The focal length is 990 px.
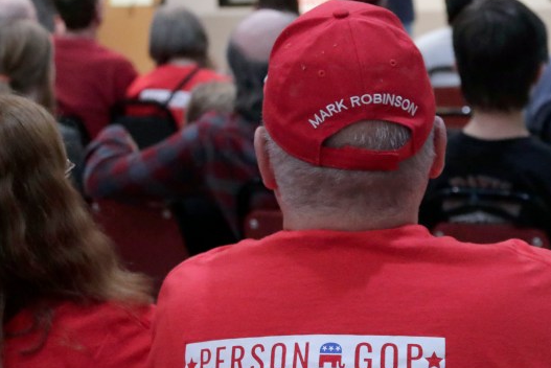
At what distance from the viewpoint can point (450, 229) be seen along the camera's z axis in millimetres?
2080

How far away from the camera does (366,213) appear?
1.02 m

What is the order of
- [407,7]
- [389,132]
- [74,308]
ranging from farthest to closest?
[407,7]
[74,308]
[389,132]

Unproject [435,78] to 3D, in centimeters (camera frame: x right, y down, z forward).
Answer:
(65, -43, 397)

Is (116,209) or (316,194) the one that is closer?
(316,194)

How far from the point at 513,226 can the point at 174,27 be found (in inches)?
77.1

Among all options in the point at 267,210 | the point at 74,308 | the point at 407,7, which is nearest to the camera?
the point at 74,308

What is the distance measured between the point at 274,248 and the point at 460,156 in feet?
3.76

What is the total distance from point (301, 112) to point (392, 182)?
12 centimetres

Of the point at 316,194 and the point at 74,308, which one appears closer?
the point at 316,194

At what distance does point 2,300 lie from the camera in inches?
48.6

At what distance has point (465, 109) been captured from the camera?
331cm

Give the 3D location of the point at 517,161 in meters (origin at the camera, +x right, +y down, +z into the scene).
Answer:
(0.51, -0.05, 2.05)

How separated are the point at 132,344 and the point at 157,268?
1.32 metres

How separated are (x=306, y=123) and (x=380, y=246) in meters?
0.14

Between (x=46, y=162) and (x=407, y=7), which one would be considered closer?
(x=46, y=162)

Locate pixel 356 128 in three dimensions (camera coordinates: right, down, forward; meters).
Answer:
(0.08, -0.06, 1.00)

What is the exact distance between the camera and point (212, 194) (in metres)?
2.42

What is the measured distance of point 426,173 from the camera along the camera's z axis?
1072mm

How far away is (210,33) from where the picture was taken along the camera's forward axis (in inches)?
373

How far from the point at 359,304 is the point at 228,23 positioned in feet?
28.1

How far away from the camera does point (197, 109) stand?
8.66 feet

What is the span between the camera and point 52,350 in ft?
3.96
